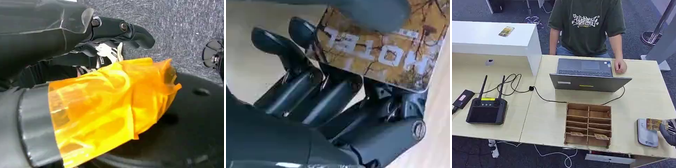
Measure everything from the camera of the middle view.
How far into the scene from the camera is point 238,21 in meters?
0.182

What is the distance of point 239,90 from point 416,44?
12.0cm

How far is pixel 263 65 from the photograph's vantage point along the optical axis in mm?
192

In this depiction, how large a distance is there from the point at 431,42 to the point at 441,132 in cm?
13.1

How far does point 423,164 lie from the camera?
0.768 feet

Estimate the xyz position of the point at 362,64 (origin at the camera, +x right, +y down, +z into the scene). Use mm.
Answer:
(11, -8, 126)

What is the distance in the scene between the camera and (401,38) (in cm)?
12.2

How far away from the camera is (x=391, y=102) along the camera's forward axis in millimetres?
126

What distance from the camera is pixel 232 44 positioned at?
0.186m

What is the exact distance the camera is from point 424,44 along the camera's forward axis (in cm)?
11.8

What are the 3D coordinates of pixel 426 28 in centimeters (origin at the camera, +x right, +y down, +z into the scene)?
(3.8, -2.4, 11.9)

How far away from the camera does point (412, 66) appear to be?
118 millimetres

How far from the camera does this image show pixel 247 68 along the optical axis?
0.627 ft

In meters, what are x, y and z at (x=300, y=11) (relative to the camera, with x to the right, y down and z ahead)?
(-0.022, -0.045, 0.185)

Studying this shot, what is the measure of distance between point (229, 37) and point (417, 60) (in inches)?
4.64
